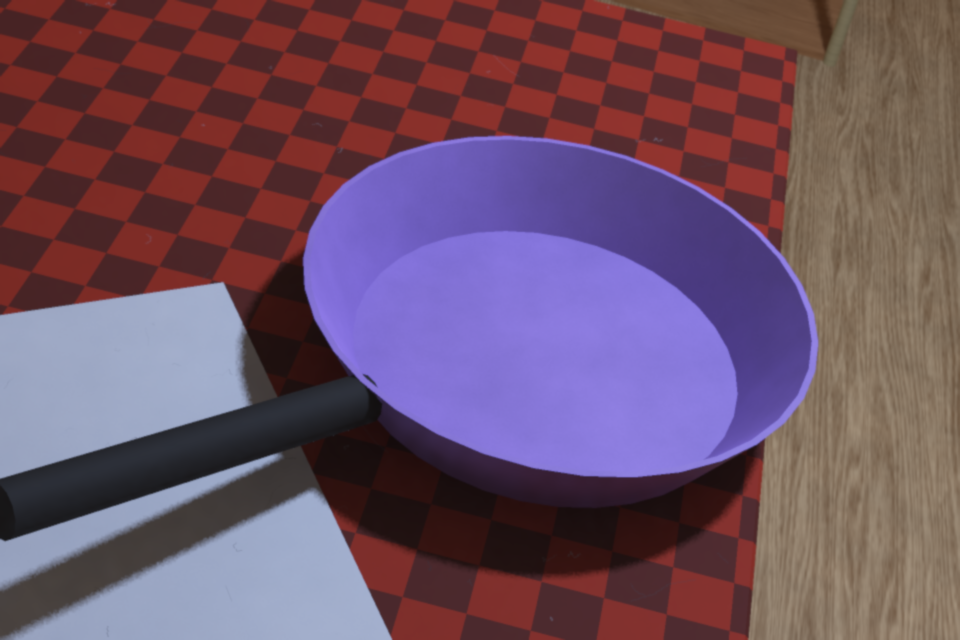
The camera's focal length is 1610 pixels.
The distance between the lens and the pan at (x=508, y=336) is 77.2 cm.
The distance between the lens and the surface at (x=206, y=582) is 63.3 cm.
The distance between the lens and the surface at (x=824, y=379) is 184.6 cm.
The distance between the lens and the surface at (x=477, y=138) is 82.2 cm.
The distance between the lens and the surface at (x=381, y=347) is 75.1 cm.
